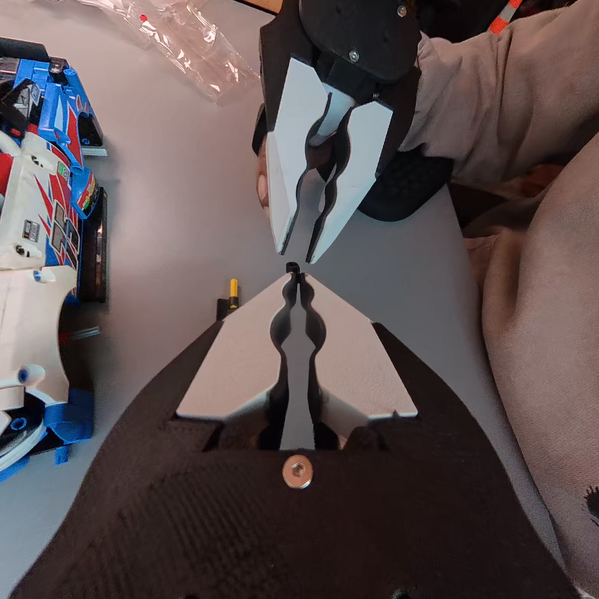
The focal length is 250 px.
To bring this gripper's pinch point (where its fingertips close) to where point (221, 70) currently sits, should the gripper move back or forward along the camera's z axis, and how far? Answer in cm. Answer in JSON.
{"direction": "forward", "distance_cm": 14.5}

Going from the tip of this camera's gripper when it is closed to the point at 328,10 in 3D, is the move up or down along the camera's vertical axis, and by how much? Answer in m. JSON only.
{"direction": "up", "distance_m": 0.139}

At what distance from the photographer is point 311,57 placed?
0.138 meters

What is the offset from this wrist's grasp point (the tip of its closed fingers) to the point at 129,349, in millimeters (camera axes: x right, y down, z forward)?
(-106, 46, 4)

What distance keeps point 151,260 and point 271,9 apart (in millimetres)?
509

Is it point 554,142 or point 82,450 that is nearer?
point 82,450

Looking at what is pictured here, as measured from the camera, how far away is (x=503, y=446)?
0.614 feet

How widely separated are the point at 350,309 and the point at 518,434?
0.184 meters

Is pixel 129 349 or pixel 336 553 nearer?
pixel 336 553

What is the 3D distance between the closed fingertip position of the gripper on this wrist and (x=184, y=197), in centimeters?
13.9

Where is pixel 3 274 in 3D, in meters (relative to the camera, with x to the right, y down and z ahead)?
(-0.136, -0.011, 0.115)

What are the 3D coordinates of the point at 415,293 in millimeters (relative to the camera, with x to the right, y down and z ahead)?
(107, -6, 233)

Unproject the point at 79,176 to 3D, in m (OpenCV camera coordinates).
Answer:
(-0.152, -0.085, 0.173)

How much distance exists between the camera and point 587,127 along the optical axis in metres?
0.254

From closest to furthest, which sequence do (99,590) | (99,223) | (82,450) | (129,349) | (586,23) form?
1. (99,590)
2. (82,450)
3. (129,349)
4. (99,223)
5. (586,23)

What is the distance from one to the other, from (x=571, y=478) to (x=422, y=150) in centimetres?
32.3

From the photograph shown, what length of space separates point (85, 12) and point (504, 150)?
1.737ft

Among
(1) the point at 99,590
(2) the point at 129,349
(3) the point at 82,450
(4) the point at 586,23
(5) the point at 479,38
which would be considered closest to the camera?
(1) the point at 99,590

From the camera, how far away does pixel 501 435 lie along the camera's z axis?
0.624 ft

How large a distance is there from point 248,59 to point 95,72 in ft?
0.612

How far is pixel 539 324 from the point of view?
0.616ft

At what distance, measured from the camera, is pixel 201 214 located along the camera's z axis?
21.4 centimetres

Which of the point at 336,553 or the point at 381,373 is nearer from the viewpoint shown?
the point at 336,553

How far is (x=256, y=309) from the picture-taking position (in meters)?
0.102

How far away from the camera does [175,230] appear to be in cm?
20.2

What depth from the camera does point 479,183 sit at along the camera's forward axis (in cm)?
45.3

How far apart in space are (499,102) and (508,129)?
0.031 m
